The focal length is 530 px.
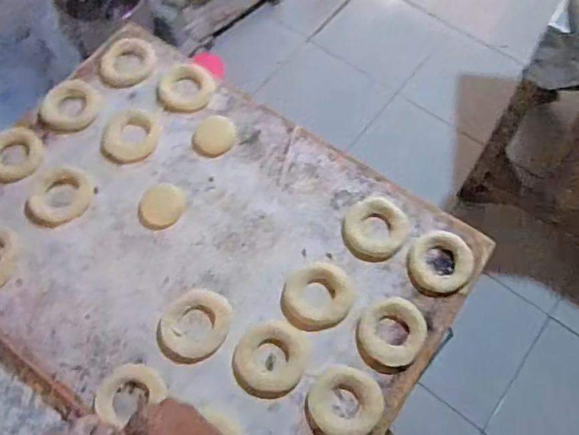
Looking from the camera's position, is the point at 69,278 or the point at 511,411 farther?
the point at 511,411

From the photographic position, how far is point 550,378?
1461mm

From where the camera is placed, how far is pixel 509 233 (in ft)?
5.17

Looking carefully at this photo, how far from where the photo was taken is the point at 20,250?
63.1cm

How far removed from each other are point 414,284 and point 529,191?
1.06m

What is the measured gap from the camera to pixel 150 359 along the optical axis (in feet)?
1.88

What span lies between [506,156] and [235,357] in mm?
1229

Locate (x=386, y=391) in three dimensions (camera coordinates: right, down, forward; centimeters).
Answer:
(10.1, 18.2, 55.7)

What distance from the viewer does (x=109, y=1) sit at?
1.58 m

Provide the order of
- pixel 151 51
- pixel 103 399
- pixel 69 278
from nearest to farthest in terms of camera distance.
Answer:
pixel 103 399 → pixel 69 278 → pixel 151 51

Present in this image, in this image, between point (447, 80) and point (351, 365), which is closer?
point (351, 365)

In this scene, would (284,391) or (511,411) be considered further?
(511,411)

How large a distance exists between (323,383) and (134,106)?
43.4 cm

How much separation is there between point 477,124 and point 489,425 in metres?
0.96

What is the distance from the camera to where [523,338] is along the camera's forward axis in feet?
4.94

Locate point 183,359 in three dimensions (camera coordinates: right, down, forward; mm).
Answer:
(-115, 154, 574)

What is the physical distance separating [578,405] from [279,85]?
1.32m

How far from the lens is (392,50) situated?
1997 mm

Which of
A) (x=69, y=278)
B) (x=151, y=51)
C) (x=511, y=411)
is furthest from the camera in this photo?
(x=511, y=411)

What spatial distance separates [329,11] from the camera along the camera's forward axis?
2035mm

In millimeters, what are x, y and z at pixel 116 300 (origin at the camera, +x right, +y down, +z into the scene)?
(-196, 94, 602)

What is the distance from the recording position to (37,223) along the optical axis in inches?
25.28

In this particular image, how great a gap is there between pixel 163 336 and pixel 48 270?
0.16 metres
